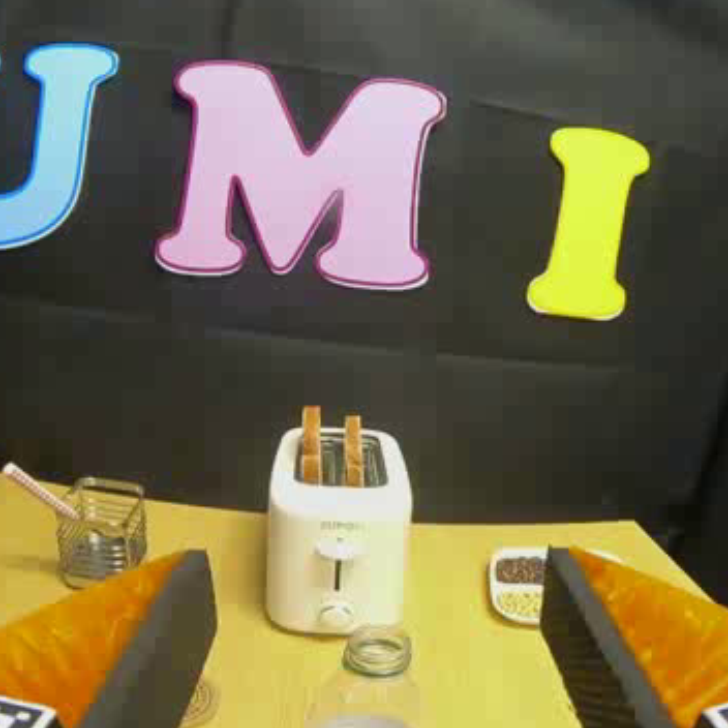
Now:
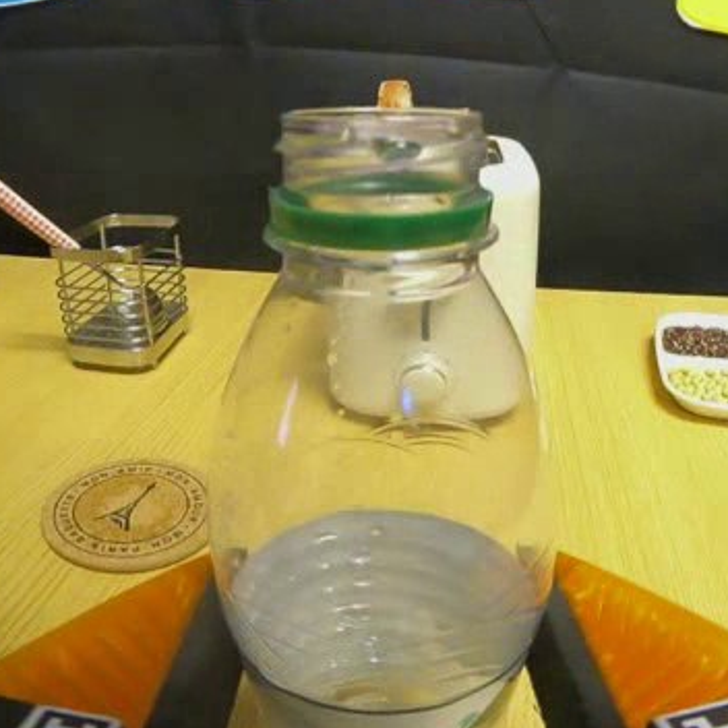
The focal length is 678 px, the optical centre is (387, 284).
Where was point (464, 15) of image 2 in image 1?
[355, 306]
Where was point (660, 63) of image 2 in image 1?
[509, 342]
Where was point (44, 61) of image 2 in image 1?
out of view
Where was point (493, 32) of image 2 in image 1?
[376, 319]
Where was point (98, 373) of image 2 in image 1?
hidden
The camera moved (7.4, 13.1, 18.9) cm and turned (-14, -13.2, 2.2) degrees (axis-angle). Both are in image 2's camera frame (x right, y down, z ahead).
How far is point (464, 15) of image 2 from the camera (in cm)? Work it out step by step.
Same point in image 1: (355, 306)
Lens distortion: too large to triangulate
Estimated depth ≈ 62.1 cm
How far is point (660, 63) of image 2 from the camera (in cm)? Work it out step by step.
Same point in image 1: (509, 342)
Lens distortion: too large to triangulate
Estimated depth ≈ 62.7 cm
